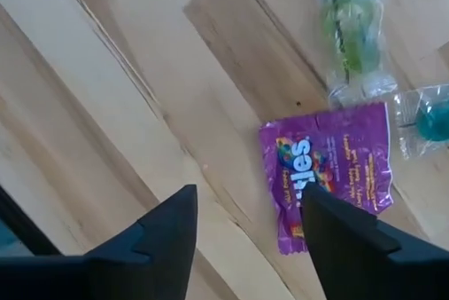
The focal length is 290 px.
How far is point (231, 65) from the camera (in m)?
0.167
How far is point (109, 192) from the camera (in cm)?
20.0
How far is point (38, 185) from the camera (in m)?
0.207
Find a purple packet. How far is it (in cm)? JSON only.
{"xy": [327, 146], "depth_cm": 17.1}
